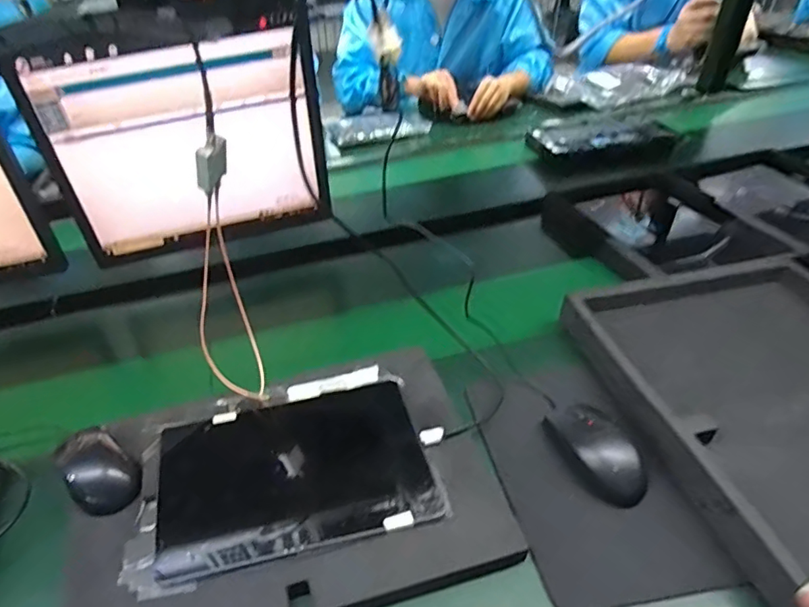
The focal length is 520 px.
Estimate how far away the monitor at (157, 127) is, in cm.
72.7
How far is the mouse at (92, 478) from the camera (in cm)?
52.1
